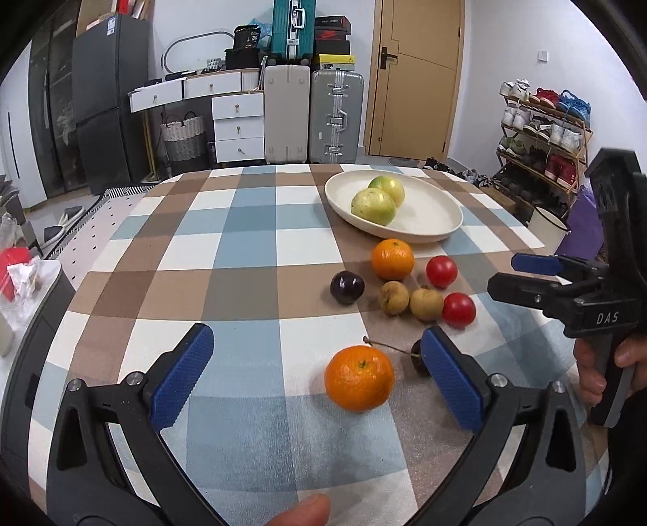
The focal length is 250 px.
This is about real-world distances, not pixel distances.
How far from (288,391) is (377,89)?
2.30 metres

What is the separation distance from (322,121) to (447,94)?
1457mm

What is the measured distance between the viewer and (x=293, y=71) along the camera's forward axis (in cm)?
125.1

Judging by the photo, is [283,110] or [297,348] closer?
[297,348]

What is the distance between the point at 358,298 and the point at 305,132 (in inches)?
62.45

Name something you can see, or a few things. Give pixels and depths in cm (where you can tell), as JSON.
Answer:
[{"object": "tangerine", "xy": [359, 383], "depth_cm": 12.0}, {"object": "dark cherry", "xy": [419, 358]}]

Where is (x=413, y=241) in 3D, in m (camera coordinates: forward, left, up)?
(0.257, -0.106, 0.012)

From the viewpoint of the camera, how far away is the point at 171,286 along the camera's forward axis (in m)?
0.21

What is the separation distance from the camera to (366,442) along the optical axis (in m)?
0.12

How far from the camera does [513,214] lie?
123.0 cm

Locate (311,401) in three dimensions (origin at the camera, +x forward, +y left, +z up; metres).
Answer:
(0.138, 0.003, -0.094)

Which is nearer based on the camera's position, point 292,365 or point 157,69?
point 292,365

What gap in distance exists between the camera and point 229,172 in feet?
1.44

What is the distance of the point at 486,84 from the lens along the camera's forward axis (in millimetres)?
1425

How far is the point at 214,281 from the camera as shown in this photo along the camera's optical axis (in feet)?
0.71

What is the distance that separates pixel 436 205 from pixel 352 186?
5.42 inches

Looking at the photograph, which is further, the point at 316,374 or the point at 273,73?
the point at 273,73

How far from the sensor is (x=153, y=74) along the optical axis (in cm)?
133.3
